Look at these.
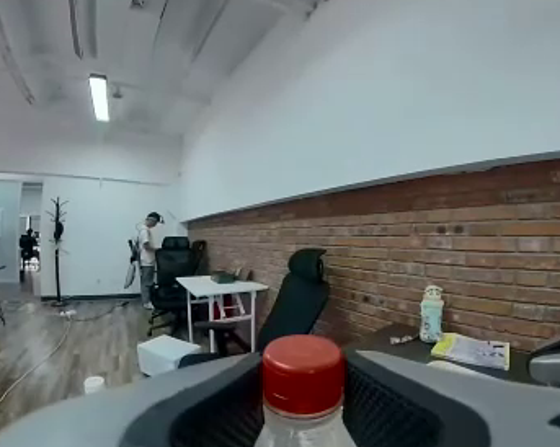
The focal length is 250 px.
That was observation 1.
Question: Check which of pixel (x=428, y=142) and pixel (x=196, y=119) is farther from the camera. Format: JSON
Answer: {"value": "pixel (x=196, y=119)"}

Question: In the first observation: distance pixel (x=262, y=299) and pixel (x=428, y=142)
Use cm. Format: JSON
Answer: {"value_cm": 176}

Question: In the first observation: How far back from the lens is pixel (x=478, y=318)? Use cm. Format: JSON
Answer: {"value_cm": 74}

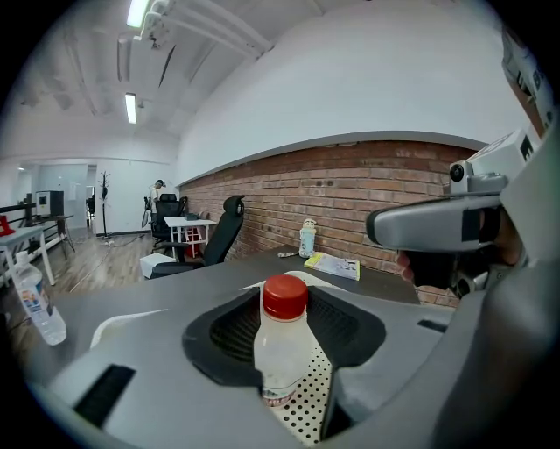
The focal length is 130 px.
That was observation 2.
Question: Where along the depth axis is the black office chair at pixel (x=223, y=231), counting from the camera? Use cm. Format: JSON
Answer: {"value_cm": 102}

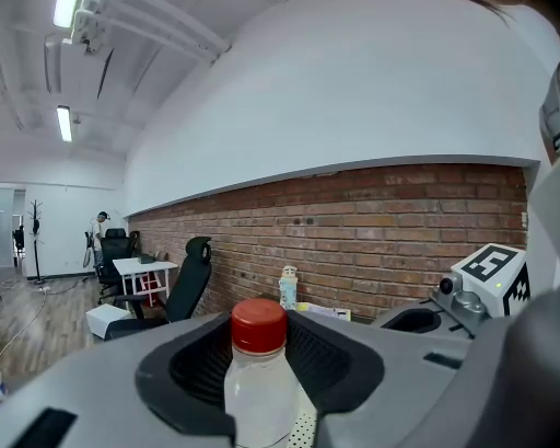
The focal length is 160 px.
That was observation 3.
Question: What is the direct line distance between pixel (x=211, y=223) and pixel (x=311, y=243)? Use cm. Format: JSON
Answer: {"value_cm": 83}

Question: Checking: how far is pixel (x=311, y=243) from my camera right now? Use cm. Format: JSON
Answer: {"value_cm": 85}

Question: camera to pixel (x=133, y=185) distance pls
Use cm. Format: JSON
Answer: {"value_cm": 238}

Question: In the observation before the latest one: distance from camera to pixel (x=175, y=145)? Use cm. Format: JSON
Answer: {"value_cm": 319}

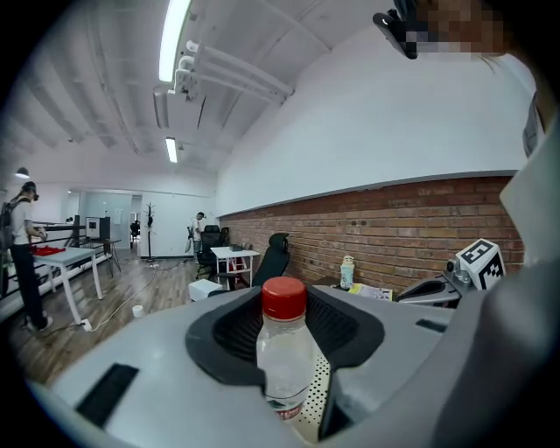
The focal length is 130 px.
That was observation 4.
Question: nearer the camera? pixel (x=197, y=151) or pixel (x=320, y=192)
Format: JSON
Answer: {"value": "pixel (x=320, y=192)"}

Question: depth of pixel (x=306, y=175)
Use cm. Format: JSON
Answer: {"value_cm": 110}

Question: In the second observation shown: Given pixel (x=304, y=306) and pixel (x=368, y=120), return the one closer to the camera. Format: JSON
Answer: {"value": "pixel (x=304, y=306)"}

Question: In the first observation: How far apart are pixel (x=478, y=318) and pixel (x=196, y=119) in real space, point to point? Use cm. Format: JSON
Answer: {"value_cm": 444}

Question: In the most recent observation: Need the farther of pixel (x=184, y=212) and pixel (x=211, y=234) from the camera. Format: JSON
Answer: {"value": "pixel (x=184, y=212)"}

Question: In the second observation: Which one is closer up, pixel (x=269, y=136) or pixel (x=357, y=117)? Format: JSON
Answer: {"value": "pixel (x=357, y=117)"}

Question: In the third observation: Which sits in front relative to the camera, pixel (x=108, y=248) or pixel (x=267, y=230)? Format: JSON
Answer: {"value": "pixel (x=267, y=230)"}

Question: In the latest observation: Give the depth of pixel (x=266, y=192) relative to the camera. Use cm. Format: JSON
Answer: {"value_cm": 161}

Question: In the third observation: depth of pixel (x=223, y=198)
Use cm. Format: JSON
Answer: {"value_cm": 120}

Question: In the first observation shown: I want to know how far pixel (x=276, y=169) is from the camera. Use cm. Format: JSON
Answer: {"value_cm": 177}

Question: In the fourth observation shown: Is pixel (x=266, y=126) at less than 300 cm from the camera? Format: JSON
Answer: {"value": true}

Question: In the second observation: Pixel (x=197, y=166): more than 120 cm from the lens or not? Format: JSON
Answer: {"value": true}

